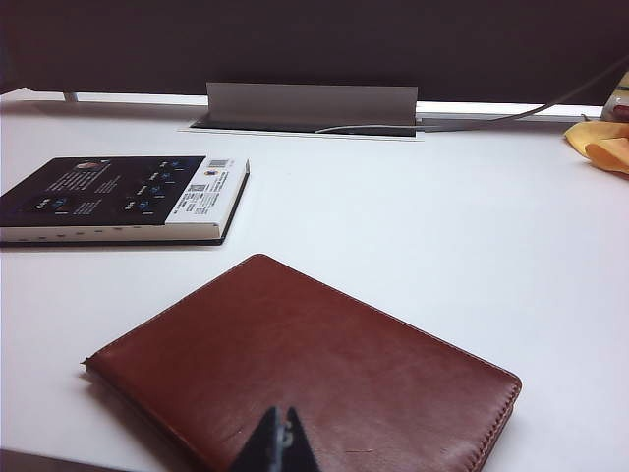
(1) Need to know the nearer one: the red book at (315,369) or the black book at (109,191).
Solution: The red book
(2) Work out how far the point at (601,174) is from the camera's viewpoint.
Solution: 55.2 cm
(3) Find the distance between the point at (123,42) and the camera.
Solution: 81.1 cm
